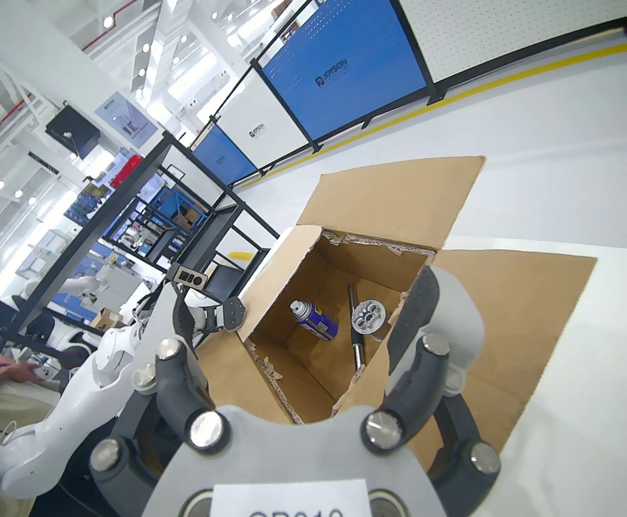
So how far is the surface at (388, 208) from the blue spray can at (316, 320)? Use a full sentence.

A string stretched from the surface at (388, 208) to the blue spray can at (316, 320) would measure 225 millimeters.

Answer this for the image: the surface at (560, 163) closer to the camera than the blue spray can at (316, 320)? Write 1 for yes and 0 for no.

0

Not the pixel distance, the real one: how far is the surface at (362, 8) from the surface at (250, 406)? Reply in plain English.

Straight-line distance, the surface at (362, 8) to the surface at (250, 406): 2408 millimeters.

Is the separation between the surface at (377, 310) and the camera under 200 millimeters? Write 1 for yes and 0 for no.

0

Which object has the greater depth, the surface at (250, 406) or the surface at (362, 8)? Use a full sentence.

Comparing the surface at (250, 406) with the surface at (362, 8), the object at greater depth is the surface at (362, 8).

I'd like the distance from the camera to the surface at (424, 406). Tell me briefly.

The surface at (424, 406) sits 62 millimeters from the camera.

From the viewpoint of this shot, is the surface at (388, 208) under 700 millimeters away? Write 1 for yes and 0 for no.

1

